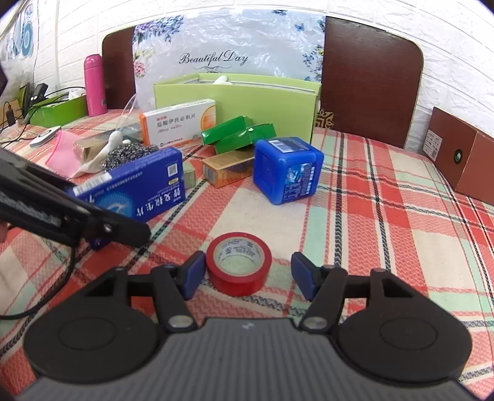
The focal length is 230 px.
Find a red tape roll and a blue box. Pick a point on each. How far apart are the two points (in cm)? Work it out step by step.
Red tape roll: at (237, 258), depth ≈ 17.6 cm
Blue box: at (287, 164), depth ≈ 20.9 cm
Gap in the image plane ≈ 9.0 cm
Depth gap = 20.9 − 17.6 = 3.3 cm
Distance = √(gap in the image plane² + depth gap²) = √(9.0² + 3.3²) = 9.6 cm
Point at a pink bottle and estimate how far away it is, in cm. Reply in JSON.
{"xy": [93, 63], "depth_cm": 46.2}
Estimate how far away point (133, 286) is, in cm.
8.0
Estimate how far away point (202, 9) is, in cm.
39.2
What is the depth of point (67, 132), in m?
0.261
